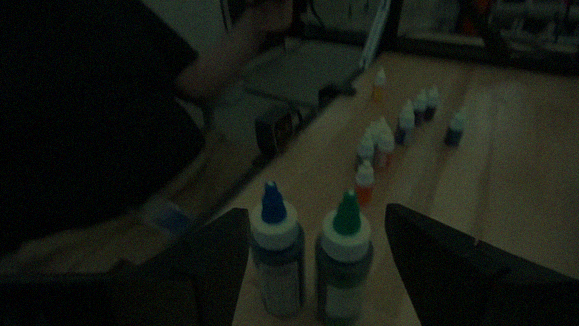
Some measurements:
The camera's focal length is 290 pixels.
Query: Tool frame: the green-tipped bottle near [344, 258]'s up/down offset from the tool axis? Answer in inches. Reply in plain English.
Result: According to the wrist camera, the green-tipped bottle near [344, 258] sits relative to the claw's center line at 1.9 inches down.
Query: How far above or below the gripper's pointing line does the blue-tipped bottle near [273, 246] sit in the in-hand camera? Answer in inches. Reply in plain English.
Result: To bring the jaws onto the blue-tipped bottle near [273, 246] vertically in the wrist view, the gripper should travel 1.9 inches down.
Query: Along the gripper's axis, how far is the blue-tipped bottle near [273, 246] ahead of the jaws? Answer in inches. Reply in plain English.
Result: Only counting the approach direction, the blue-tipped bottle near [273, 246] is forward of the fingertip plane by 1.8 inches.
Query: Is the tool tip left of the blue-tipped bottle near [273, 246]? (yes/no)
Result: no
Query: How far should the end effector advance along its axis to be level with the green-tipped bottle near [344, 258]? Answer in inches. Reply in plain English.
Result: The axial distance from the jaws to the green-tipped bottle near [344, 258] is 1.4 inches.
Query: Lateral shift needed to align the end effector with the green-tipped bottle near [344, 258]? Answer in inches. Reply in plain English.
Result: For the fingers to line up with the green-tipped bottle near [344, 258], the hand should shift 0.7 inches to the right.
